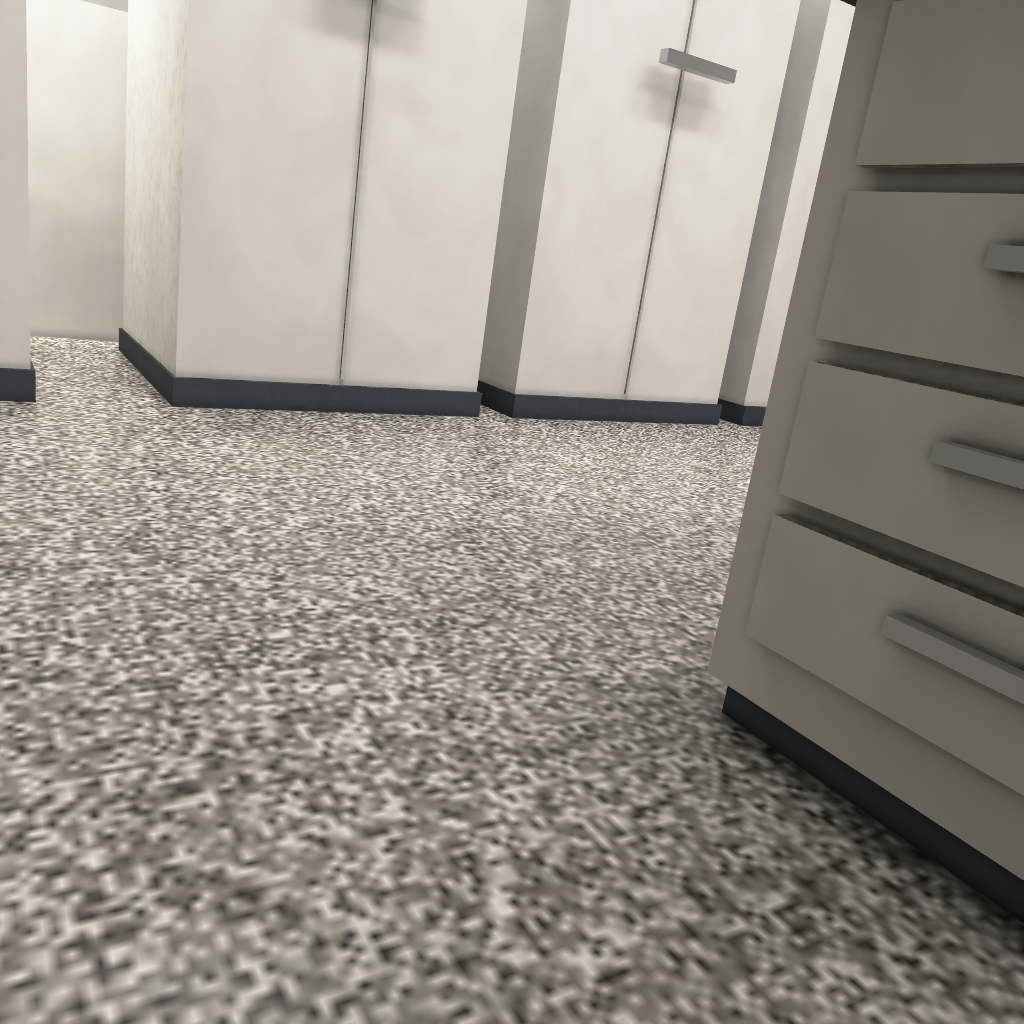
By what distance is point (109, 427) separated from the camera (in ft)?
6.864

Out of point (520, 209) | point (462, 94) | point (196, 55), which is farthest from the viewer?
point (520, 209)

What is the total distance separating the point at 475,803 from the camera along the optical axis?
867mm

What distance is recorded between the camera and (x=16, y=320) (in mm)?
2175

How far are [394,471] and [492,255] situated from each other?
1035 mm

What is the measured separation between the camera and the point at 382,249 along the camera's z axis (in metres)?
2.596

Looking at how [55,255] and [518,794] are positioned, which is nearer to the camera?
[518,794]

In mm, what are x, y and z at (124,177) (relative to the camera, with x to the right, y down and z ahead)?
(-1423, -1228, 3219)

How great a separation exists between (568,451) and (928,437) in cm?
177.2

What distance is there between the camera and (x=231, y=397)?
2483mm

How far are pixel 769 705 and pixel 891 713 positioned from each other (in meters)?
0.181

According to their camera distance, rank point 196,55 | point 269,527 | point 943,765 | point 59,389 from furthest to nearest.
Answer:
point 59,389, point 196,55, point 269,527, point 943,765

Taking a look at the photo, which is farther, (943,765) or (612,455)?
(612,455)

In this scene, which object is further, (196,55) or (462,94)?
(462,94)

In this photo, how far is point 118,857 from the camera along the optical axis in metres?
0.726

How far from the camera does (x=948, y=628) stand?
0.818 m

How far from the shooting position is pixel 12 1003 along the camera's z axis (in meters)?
0.583

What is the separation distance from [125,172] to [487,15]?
4.517 ft

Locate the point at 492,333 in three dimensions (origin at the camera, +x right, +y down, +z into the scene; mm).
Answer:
(-69, -632, 3103)

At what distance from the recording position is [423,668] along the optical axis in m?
1.128

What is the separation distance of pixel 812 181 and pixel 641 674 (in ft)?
9.265

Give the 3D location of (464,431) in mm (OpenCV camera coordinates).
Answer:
(-144, -243, 2651)

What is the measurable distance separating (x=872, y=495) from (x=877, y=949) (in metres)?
0.416
